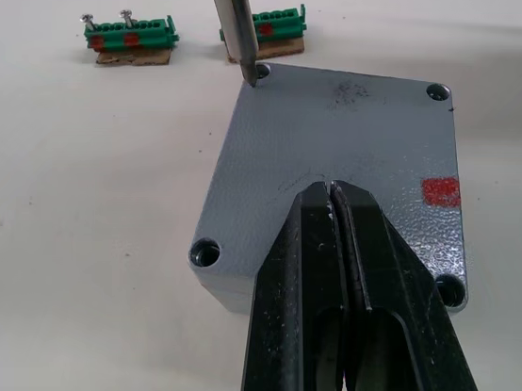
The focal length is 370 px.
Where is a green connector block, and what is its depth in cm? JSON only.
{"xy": [155, 33], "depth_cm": 20.2}
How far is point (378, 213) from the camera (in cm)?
8.2
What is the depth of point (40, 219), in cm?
15.8
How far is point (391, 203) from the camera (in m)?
0.104
